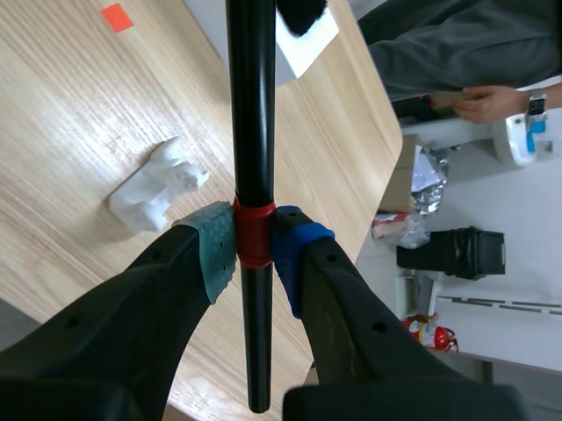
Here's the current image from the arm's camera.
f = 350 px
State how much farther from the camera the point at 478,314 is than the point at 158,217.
1.81m.
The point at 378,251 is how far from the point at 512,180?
0.87m.
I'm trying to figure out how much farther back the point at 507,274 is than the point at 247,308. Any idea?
1.84m.
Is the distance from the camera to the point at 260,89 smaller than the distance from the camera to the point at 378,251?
Yes.
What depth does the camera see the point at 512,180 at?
1.98m.
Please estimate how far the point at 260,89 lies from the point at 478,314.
2.40m.
